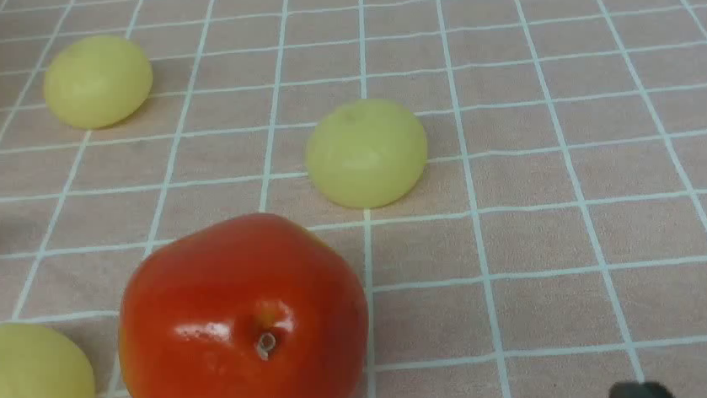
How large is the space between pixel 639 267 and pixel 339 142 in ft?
0.440

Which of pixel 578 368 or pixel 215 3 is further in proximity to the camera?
pixel 215 3

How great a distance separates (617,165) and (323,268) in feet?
0.583

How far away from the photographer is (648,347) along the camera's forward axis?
269 mm

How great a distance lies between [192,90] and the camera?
0.434m

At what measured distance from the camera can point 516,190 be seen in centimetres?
34.2

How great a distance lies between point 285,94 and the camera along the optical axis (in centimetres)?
42.1

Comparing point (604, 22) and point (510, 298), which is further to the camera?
point (604, 22)

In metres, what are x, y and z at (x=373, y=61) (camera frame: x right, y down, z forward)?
(0.012, -0.077, 0.436)

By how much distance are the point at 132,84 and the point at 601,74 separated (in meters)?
0.242

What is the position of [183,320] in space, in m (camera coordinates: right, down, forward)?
(-0.047, 0.034, 0.215)

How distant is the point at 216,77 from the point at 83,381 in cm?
21.6

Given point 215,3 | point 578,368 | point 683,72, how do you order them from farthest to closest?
point 215,3, point 683,72, point 578,368

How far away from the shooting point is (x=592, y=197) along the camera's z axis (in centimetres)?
33.1

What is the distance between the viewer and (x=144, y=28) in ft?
1.616

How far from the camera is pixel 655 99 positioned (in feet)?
1.238

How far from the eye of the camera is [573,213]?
32.6 cm

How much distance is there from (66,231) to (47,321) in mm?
54

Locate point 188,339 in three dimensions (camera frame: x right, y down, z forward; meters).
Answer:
(-0.045, 0.039, 0.213)

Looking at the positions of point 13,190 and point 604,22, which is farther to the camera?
point 604,22

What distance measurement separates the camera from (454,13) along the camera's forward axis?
0.464 metres

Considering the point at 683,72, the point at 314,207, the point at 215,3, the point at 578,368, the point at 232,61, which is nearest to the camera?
the point at 578,368
